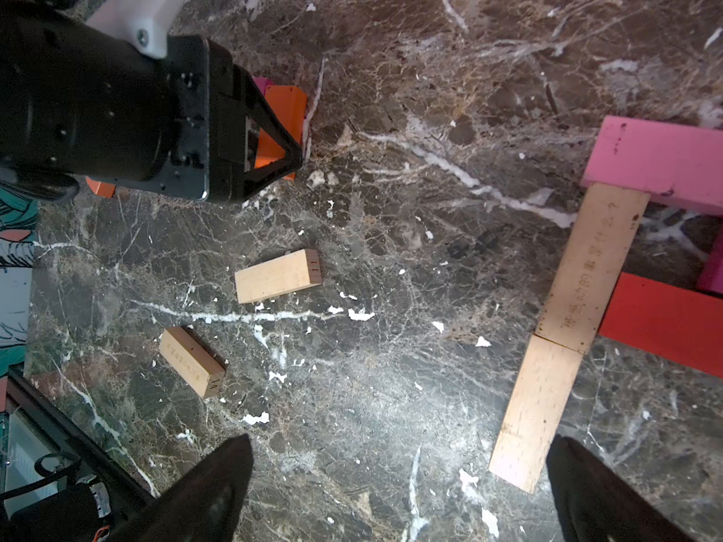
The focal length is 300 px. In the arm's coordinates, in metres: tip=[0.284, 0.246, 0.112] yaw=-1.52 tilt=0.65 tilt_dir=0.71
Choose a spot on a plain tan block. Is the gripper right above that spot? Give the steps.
Plain tan block: pixel (288, 273)
Going straight down, the gripper lands at: (467, 374)
Offset right in the picture ≈ -0.129 m
Offset up in the picture ≈ 0.058 m
Picture right, in the arm's axes = (cos(yaw), sin(yaw)) = (cos(-1.52), sin(-1.52)) = (0.051, -0.999)
Picture up, in the arm's axes = (-sin(yaw), cos(yaw)) = (0.999, 0.051)
Move = offset right × picture right + offset up × picture up = -0.129 × (0.051, -0.999) + 0.058 × (0.999, 0.051) = (0.051, 0.132) m
Target = tip + move = (0.284, 0.246) + (0.051, 0.132) = (0.335, 0.378) m
Length of the move = √(0.051² + 0.132²) = 0.142 m
Lined up (within 0.02 m)? 0.142 ≥ 0.02, so no
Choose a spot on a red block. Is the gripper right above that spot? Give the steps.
Red block: pixel (715, 335)
Going straight down, the gripper lands at: (467, 374)
Offset right in the picture ≈ 0.107 m
Offset up in the picture ≈ 0.032 m
Picture right, in the arm's axes = (cos(yaw), sin(yaw)) = (cos(-1.52), sin(-1.52)) = (0.051, -0.999)
Picture up, in the arm's axes = (-sin(yaw), cos(yaw)) = (0.999, 0.051)
Move = offset right × picture right + offset up × picture up = 0.107 × (0.051, -0.999) + 0.032 × (0.999, 0.051) = (0.037, -0.105) m
Target = tip + move = (0.284, 0.246) + (0.037, -0.105) = (0.321, 0.141) m
Length of the move = √(0.037² + (-0.105)²) = 0.111 m
Lined up (within 0.02 m)? 0.111 ≥ 0.02, so no
